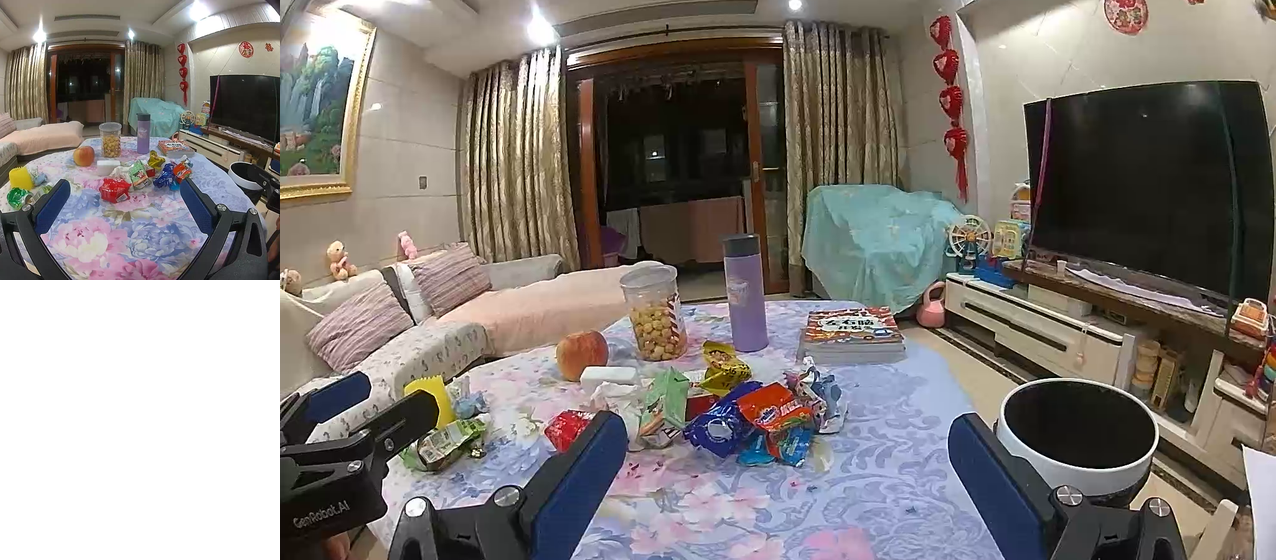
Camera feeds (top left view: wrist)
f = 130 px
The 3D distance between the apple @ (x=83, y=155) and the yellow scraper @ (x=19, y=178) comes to 0.264 meters.
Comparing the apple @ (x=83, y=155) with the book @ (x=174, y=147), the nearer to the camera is the apple.
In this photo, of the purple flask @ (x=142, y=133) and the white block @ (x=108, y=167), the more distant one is the purple flask.
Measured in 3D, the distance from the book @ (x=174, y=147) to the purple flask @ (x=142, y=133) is 0.186 meters.
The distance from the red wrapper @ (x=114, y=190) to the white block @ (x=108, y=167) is 0.132 meters.
